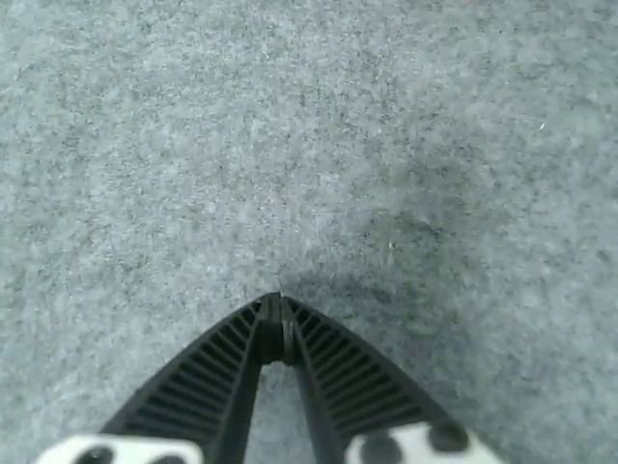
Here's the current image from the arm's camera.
How much farther from the viewer is point column 317, row 68 than point column 101, row 330?
about 36 mm

At what distance from the camera does point column 432, row 235 appear?
about 168 mm

I'm wondering how far point column 111, row 14 is from point column 317, row 68.
about 104 mm

